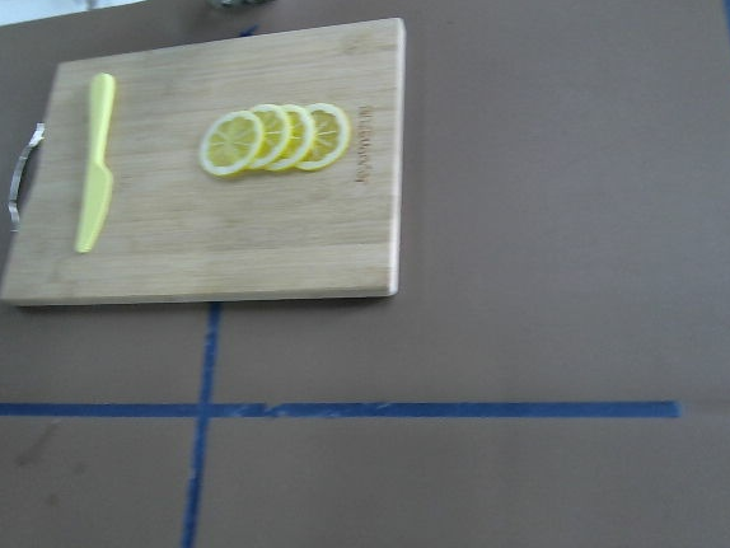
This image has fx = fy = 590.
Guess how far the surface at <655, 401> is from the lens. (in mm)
~378 mm
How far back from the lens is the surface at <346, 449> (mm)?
~406 mm
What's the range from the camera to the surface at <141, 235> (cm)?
~47.7 cm
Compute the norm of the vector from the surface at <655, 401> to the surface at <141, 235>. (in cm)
~39.7 cm
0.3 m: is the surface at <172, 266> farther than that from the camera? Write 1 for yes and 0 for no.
1
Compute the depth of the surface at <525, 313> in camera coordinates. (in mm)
~413 mm
